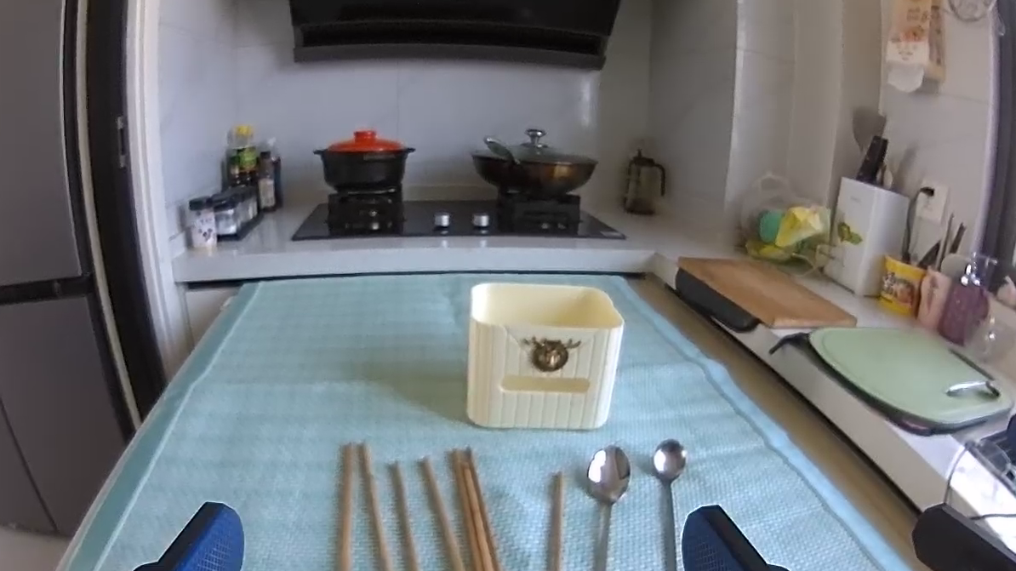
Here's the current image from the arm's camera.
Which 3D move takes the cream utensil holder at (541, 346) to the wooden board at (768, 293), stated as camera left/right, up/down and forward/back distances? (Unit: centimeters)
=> 45.2 centimeters to the right, 10.1 centimeters up, 26.6 centimeters forward
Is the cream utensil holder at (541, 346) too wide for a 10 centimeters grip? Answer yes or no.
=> yes
